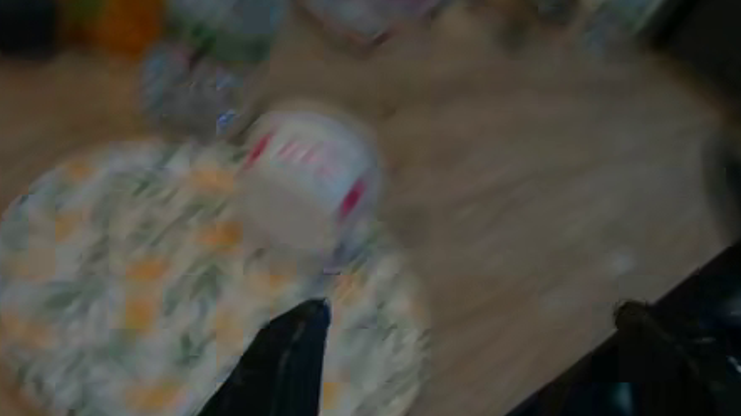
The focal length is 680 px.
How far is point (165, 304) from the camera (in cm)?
26.1
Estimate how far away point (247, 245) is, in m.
0.303
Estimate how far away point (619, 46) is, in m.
0.803
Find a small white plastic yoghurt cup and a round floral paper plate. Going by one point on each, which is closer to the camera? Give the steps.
Small white plastic yoghurt cup: pixel (300, 175), depth ≈ 28.2 cm
Round floral paper plate: pixel (96, 301), depth ≈ 24.9 cm
Comparison: 24.9 < 28.2
Answer: round floral paper plate
